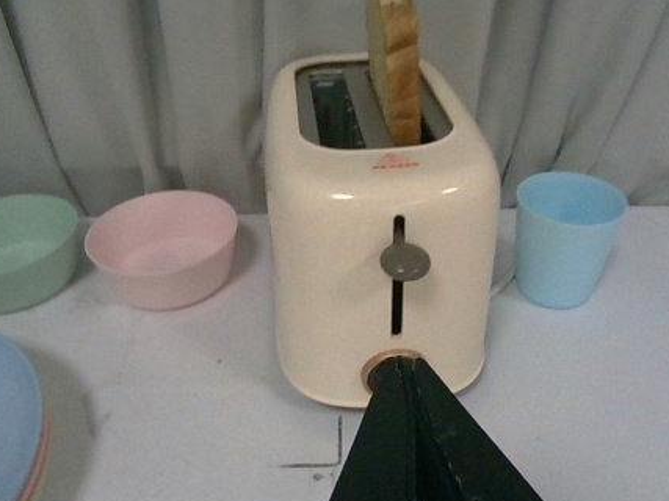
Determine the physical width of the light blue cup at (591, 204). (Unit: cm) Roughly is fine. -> Looks like 7 cm.
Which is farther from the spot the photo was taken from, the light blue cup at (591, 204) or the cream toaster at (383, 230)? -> That would be the light blue cup.
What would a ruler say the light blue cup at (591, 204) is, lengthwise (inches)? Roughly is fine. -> Maybe 4 in.
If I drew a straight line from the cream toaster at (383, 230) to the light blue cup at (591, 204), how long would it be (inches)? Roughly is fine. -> Best guess: 9 in.
